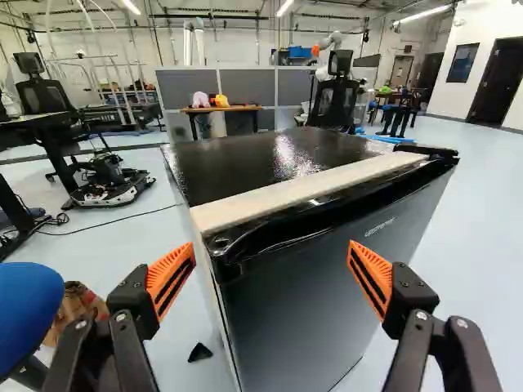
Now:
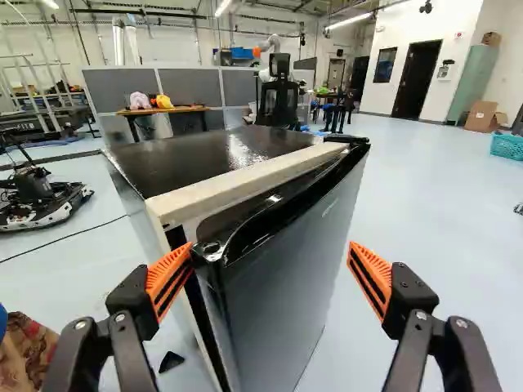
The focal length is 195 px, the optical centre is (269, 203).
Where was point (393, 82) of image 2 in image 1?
[471, 83]
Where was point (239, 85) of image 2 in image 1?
[294, 84]
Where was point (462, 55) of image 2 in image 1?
out of view
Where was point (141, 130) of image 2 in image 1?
[200, 127]
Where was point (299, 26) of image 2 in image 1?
[363, 22]
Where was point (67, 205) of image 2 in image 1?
[133, 189]
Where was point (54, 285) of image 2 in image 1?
[113, 258]
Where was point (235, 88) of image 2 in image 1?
[289, 88]
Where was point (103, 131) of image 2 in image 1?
[168, 126]
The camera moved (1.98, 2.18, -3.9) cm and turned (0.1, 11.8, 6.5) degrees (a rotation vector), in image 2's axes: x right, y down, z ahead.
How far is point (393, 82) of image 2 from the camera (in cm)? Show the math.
Match in image 1: (471, 83)
Lens distortion: too large to triangulate
Depth by eye ≈ 589.1 cm
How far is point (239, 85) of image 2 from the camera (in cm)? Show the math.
Match in image 1: (294, 84)
Lens distortion: small
Corrected for the turn = (294, 84) rotated by (-0.1, -11.8, -6.5) degrees = (240, 84)
Parallax in x = 240 - 239 = 1 px, too small to triangulate
Depth by eye ≈ 305.0 cm
